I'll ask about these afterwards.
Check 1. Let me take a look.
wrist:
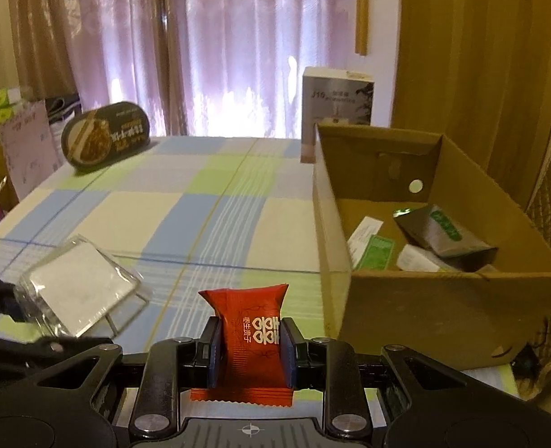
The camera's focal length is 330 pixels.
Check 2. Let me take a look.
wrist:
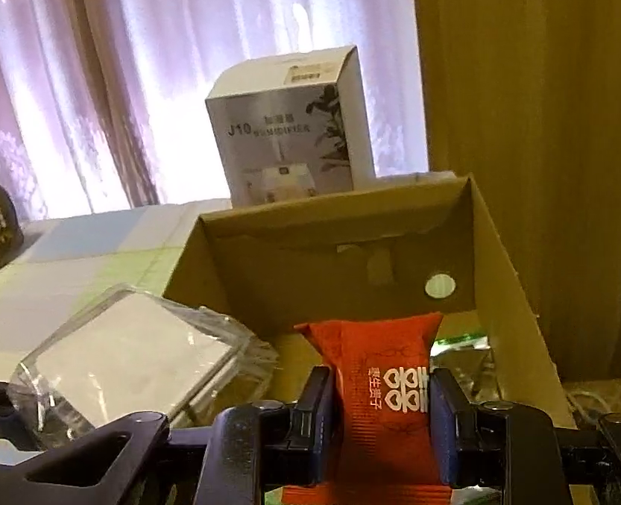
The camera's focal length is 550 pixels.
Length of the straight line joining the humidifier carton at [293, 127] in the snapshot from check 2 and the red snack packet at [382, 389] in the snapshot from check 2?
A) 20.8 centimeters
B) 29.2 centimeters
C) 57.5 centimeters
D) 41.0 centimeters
D) 41.0 centimeters
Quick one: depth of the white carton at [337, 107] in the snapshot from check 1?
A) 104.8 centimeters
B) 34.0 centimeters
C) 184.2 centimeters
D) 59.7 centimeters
D) 59.7 centimeters
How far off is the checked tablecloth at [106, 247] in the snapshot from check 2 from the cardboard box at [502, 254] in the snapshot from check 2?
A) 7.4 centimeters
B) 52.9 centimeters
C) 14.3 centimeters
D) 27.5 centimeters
B) 52.9 centimeters
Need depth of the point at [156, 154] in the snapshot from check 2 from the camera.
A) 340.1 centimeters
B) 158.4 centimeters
B) 158.4 centimeters
